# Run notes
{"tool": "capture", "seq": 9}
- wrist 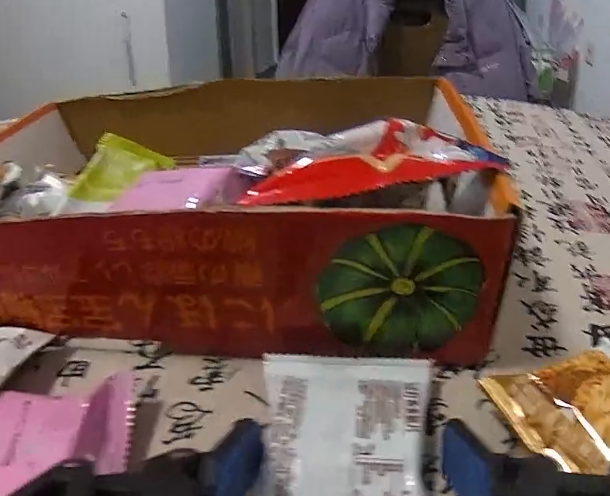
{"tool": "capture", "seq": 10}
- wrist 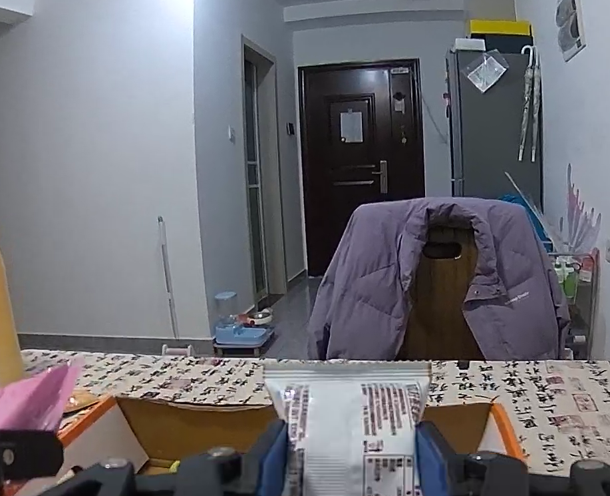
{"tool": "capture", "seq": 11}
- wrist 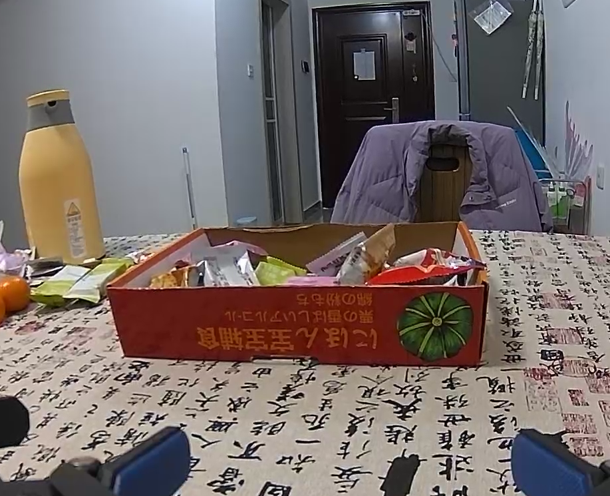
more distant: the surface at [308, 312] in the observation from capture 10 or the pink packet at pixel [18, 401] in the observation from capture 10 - The surface at [308, 312] in the observation from capture 10
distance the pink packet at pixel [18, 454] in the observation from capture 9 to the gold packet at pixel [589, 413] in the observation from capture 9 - 187mm
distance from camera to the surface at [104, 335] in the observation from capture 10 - 3046mm
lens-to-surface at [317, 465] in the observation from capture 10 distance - 125mm
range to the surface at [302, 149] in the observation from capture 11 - 4673mm
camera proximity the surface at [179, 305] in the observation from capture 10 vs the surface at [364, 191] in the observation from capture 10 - The surface at [179, 305] in the observation from capture 10
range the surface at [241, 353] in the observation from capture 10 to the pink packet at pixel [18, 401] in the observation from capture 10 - 2713mm
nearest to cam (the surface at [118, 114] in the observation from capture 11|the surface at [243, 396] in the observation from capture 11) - The surface at [243, 396] in the observation from capture 11
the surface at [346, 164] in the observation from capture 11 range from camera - 5020mm
